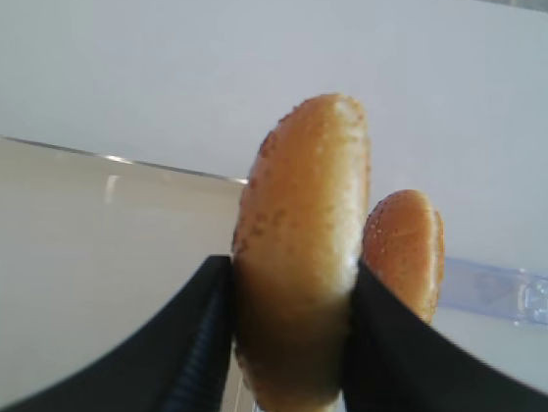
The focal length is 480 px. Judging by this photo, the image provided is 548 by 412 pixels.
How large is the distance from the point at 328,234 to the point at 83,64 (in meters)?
0.301

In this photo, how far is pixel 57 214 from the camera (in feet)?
1.095

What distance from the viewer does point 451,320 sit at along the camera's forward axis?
1.075ft

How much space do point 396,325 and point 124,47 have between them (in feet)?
1.034

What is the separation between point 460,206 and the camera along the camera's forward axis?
33.4 centimetres

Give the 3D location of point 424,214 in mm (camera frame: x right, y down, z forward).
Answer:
(79, 4, 250)

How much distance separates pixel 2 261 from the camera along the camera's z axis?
1.090ft

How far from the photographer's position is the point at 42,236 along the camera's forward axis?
0.333 metres

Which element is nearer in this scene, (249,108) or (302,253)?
(302,253)

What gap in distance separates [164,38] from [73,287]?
0.184 meters

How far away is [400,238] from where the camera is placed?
248 mm

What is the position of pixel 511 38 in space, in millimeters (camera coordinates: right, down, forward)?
(172, -121, 342)

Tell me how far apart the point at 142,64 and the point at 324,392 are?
0.291m

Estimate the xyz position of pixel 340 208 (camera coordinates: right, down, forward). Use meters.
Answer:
(0.014, 0.001, 0.099)

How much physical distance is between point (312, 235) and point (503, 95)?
300 mm

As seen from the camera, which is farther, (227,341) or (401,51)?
(401,51)

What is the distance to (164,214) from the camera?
33.4 cm

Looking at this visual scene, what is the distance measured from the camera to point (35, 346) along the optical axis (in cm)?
32.8

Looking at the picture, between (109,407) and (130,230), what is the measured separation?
284mm

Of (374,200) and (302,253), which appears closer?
(302,253)

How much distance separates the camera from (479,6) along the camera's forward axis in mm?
344
